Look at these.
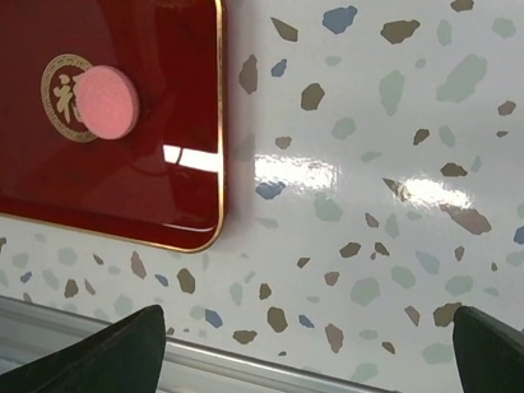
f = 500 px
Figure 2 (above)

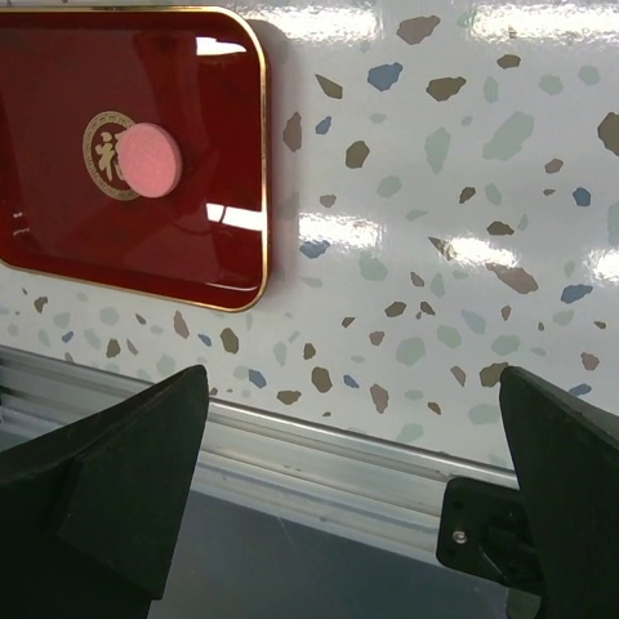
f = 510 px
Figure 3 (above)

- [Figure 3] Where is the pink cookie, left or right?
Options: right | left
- left
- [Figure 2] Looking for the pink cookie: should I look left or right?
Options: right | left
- left
